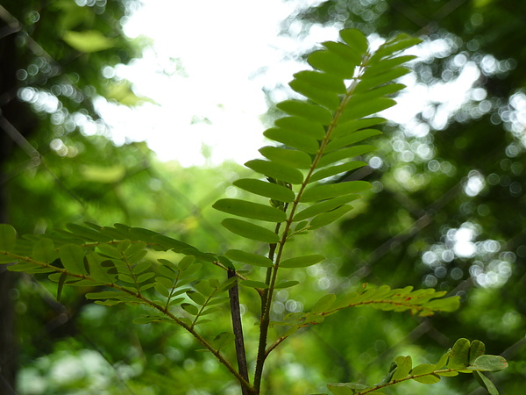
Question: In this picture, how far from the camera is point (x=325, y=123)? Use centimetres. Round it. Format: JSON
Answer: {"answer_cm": 26}

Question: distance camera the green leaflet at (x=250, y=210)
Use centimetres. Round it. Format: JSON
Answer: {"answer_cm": 26}

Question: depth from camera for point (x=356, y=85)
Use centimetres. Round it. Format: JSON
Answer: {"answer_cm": 26}

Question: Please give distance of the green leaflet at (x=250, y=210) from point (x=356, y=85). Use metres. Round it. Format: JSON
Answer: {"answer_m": 0.06}

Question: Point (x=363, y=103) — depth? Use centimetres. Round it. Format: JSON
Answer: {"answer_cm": 25}

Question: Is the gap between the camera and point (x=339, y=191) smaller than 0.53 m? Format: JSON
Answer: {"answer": true}

